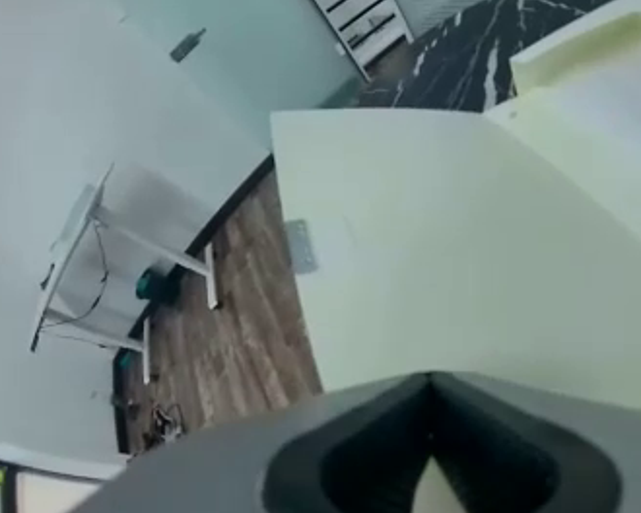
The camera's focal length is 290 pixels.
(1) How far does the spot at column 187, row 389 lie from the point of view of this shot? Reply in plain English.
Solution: Relative to the camera, the spot at column 187, row 389 sits at a depth of 1.811 meters.
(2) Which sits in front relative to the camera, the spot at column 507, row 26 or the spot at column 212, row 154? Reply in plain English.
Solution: For the spot at column 507, row 26 versus the spot at column 212, row 154, closer to the camera is the spot at column 507, row 26.
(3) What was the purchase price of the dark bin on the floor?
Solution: The photo cannot show that.
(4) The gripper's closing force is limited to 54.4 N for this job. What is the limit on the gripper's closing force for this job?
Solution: The gripper's closing force is limited to 54.4 N.
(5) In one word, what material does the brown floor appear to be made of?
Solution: Wood
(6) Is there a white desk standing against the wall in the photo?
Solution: Yes, there is.
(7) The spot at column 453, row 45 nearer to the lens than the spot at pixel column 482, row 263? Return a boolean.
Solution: false
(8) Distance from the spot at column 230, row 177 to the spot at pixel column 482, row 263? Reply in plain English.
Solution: The 3D distance between the spot at pixel column 482, row 263 and the spot at column 230, row 177 comes to 2.217 meters.
